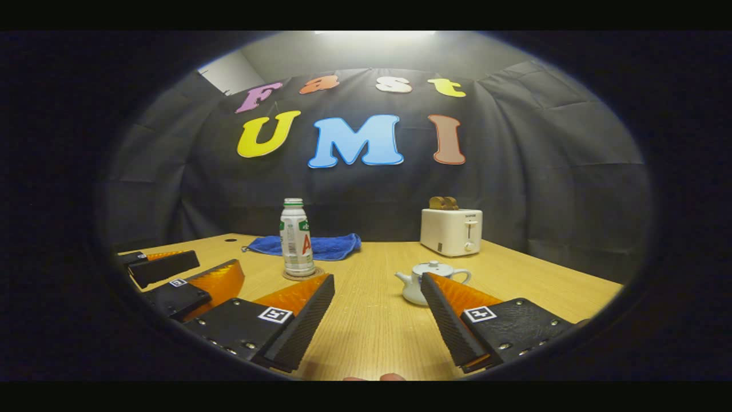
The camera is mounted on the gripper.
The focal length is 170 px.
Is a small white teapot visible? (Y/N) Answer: Y
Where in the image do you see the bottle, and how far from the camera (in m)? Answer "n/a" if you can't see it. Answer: 296,238, 0.315 m
